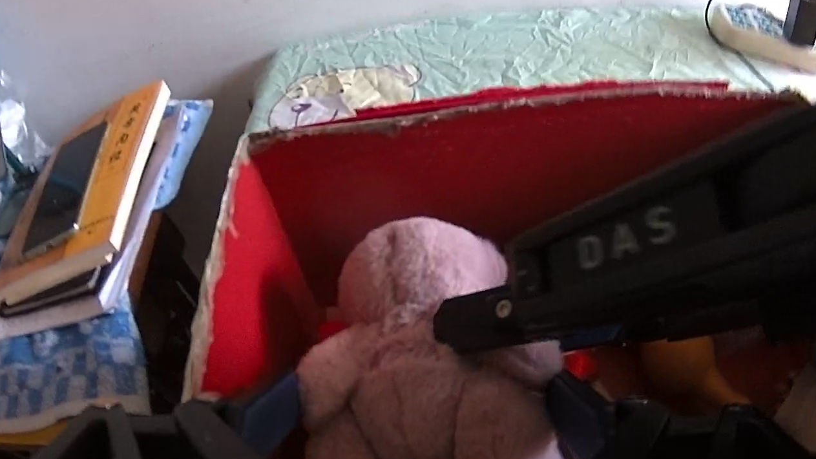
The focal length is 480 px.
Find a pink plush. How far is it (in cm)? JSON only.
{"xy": [394, 408], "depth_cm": 12.5}
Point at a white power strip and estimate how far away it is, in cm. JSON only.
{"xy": [749, 29], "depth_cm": 46.8}
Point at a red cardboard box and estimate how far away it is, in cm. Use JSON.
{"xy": [499, 160], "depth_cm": 21.7}
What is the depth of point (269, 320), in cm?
18.6
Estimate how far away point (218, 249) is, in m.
0.150
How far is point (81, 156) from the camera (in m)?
0.379
